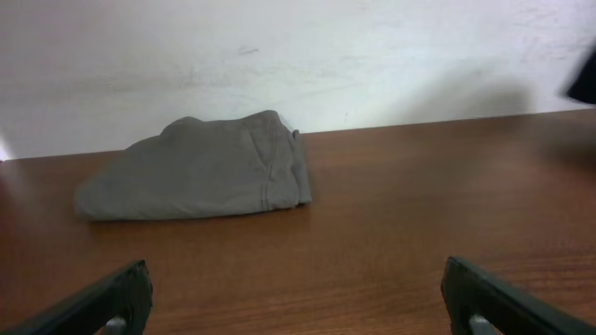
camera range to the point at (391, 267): 316 millimeters.
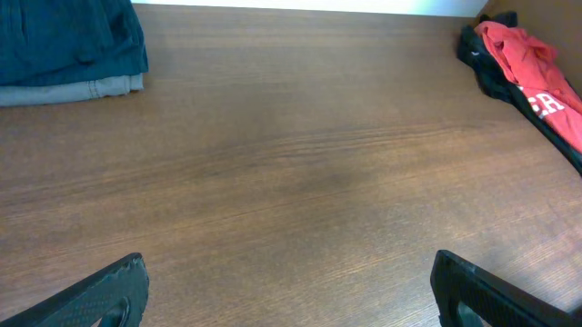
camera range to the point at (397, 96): 585 millimeters.
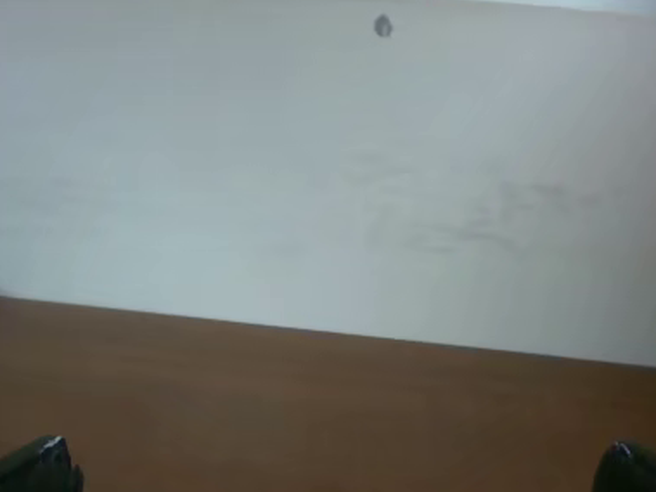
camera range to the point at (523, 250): 612 millimeters.
